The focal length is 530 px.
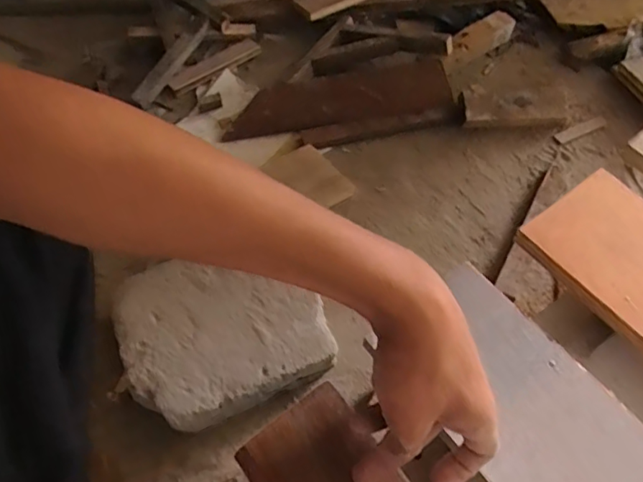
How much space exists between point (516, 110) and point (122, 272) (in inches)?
25.33

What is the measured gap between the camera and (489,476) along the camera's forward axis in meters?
0.343

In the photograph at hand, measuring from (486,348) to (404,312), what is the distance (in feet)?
0.508

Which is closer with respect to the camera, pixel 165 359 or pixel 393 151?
pixel 165 359

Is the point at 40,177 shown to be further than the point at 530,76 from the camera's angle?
No

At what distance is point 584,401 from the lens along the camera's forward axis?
370 mm

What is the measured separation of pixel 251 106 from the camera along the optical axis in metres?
0.873

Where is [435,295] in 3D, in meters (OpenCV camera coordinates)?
(0.058, 0.028, 0.270)

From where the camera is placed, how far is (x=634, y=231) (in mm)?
446

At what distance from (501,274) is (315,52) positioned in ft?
1.664

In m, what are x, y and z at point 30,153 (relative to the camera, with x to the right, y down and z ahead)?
(-0.125, -0.038, 0.225)

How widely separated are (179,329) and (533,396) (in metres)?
0.404

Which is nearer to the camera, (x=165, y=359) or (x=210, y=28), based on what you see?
(x=165, y=359)

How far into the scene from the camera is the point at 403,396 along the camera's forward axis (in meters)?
0.282

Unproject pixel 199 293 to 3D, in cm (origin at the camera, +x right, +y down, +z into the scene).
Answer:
(-15.0, 6.4, 64.5)

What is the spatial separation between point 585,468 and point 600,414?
0.039m

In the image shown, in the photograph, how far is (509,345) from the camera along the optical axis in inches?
15.46

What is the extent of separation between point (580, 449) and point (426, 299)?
0.609ft

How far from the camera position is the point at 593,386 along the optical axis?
1.227 feet

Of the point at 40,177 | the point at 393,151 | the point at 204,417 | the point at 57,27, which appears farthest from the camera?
the point at 57,27

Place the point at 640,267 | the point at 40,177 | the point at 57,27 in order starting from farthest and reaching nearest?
the point at 57,27 > the point at 640,267 > the point at 40,177

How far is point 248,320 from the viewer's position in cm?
62.0

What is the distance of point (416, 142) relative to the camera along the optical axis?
2.753 feet
